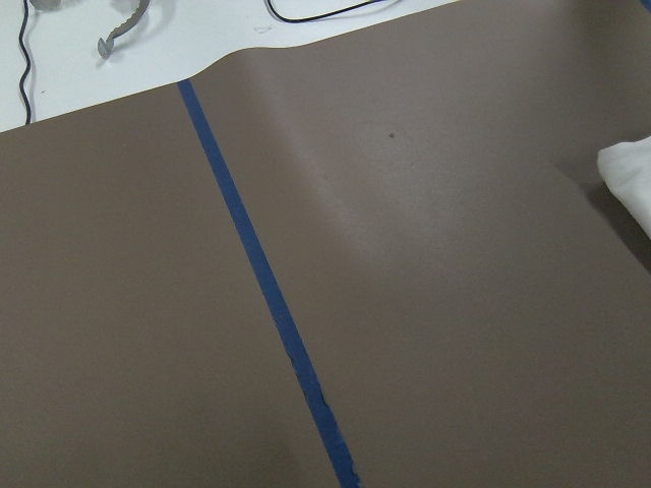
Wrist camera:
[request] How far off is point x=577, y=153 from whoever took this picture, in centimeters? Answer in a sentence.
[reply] The distance between the lens and point x=577, y=153 is 33.1 cm.
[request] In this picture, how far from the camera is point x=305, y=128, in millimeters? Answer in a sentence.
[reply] Seen from the camera, point x=305, y=128 lies at a depth of 341 mm.
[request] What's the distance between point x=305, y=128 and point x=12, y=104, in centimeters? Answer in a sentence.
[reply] The distance of point x=305, y=128 from point x=12, y=104 is about 36.1 cm.
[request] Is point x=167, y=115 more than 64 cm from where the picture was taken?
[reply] No
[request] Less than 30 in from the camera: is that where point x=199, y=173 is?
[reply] Yes
